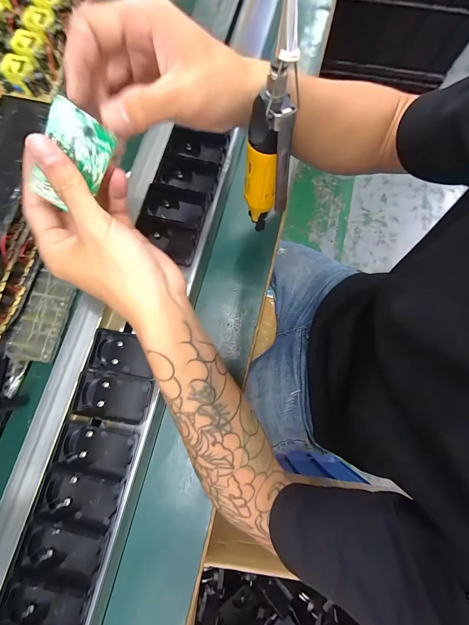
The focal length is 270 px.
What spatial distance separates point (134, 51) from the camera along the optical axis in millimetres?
184

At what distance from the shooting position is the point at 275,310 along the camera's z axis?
63.4 cm

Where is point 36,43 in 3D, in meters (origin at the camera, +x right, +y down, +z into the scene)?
(-0.231, -0.313, 0.318)

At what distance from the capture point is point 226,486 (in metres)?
0.223

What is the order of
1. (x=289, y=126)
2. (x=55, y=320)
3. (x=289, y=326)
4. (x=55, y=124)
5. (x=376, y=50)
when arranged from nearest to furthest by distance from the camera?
(x=55, y=124), (x=289, y=126), (x=55, y=320), (x=289, y=326), (x=376, y=50)

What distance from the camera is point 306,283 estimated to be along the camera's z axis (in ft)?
1.951

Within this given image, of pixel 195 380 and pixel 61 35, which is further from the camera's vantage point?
pixel 61 35

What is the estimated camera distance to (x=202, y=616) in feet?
1.656

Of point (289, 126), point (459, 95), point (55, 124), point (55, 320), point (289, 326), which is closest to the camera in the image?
point (55, 124)

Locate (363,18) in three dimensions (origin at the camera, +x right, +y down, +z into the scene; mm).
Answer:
(468, -1065, 1019)

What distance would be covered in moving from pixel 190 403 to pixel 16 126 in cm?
37.9

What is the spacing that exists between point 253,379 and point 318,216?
3.128 feet

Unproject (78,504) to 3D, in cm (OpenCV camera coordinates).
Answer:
(-14.6, 18.0, 24.2)

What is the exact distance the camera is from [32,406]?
316 millimetres

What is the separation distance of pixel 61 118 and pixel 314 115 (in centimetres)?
23.8

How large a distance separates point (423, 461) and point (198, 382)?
0.179 meters

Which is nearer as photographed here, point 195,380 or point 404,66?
point 195,380

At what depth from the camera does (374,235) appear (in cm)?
122.4

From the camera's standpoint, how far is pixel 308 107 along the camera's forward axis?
0.276 metres

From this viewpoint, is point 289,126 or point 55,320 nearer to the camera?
point 289,126

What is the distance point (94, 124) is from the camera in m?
0.169

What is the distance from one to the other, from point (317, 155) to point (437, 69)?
1.316 meters

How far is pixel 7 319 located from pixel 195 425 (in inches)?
10.58
